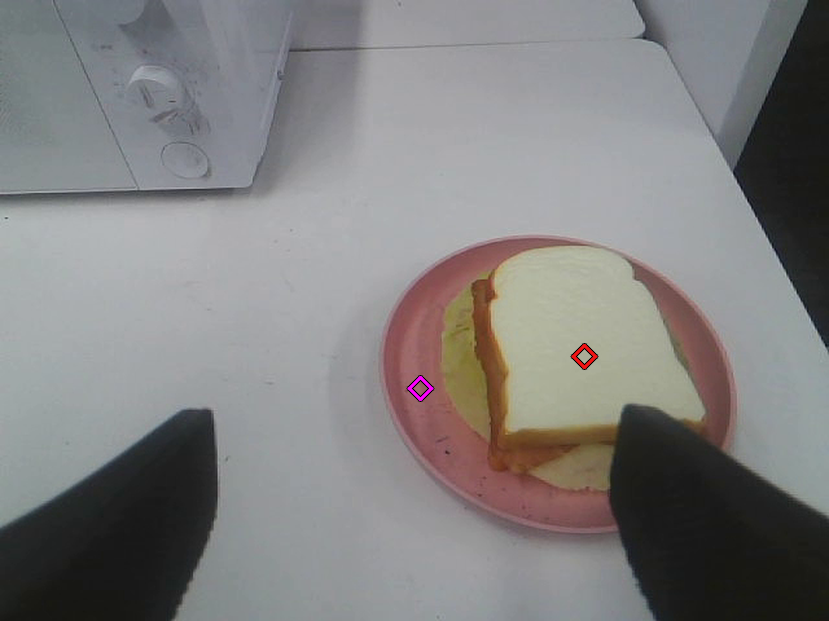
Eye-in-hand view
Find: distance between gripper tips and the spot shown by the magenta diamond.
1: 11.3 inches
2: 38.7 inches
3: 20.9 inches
1: 11.3 inches

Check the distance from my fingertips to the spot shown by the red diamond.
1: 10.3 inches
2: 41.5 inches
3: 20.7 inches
1: 10.3 inches

